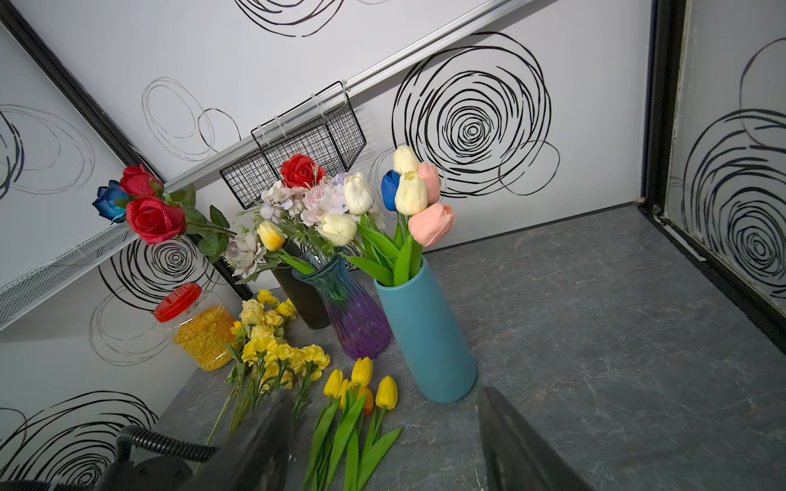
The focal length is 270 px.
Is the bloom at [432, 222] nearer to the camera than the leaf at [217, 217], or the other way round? The bloom.
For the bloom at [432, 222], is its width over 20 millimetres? Yep.
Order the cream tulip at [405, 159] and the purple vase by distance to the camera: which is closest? The cream tulip.
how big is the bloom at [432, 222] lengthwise 45 millimetres.
